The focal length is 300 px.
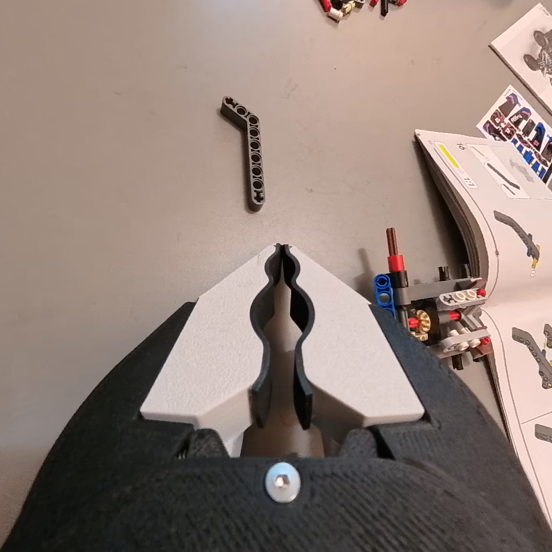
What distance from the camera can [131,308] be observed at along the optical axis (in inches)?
5.13

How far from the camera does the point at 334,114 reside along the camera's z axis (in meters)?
0.20

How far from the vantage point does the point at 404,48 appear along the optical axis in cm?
23.8

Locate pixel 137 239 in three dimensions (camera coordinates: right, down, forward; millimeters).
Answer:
(-64, -17, 139)

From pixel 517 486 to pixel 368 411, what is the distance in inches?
1.06

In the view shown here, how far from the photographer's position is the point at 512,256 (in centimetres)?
17.9

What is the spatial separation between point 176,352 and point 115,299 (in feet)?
0.22

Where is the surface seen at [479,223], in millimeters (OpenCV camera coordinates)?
(121, -31, 175)

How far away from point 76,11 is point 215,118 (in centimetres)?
8.8

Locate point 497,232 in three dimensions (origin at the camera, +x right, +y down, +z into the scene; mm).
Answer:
(134, -27, 178)

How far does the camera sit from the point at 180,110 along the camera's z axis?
16.3 centimetres

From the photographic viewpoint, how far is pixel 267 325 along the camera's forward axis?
14.6cm

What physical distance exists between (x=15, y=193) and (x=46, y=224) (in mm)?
18

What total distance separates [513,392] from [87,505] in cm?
21.4

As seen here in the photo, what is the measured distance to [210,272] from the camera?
145 mm

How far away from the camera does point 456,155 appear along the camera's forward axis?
0.687 feet

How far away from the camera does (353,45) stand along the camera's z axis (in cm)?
22.0
